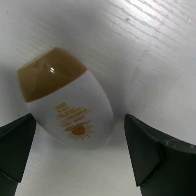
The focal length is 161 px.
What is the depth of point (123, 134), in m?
0.161
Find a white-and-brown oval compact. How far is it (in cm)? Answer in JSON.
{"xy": [65, 98], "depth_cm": 12.3}
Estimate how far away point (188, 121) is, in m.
0.150
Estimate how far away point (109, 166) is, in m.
0.185
